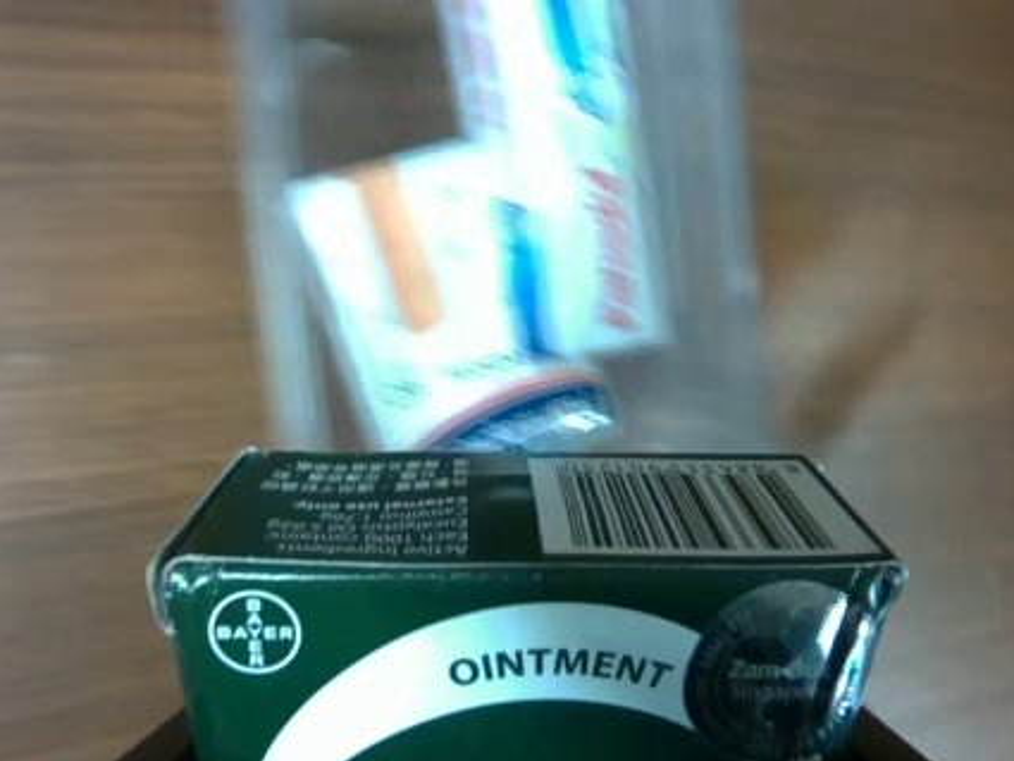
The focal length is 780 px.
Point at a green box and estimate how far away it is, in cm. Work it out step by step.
Position in the image: (523, 652)
Opposite edges: (177, 654), (868, 660)
Apparent size = sqrt((868 - 177)^2 + (660 - 654)^2) = 691 px
Actual size ≈ 5.9 cm
Depth = focal length * actual size / apparent size = 780 * 5.9 / 691 = 6.7 cm
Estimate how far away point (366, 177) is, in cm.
23.5
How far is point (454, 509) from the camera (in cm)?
7.1
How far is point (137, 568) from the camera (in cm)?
25.9
